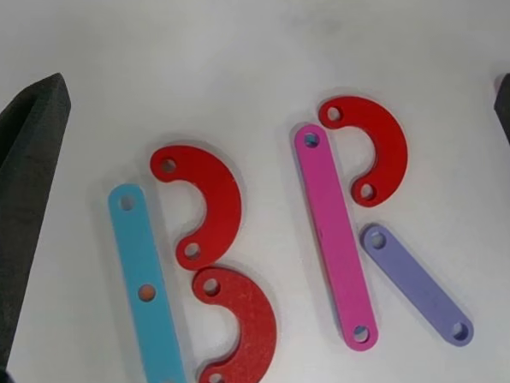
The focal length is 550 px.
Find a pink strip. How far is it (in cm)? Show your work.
Position in the image: (311, 144)
Opposite edges: (308, 126), (363, 349)
Span in the image = sqrt((363 - 308)**2 + (349 - 126)**2) = 230 px
True span ~ 13.1 cm
Distance = focal length * true span / span in the image = 550 * 13.1 / 230 = 31.3 cm
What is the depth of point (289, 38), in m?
0.35
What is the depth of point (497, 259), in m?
0.34
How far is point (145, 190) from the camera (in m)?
0.32
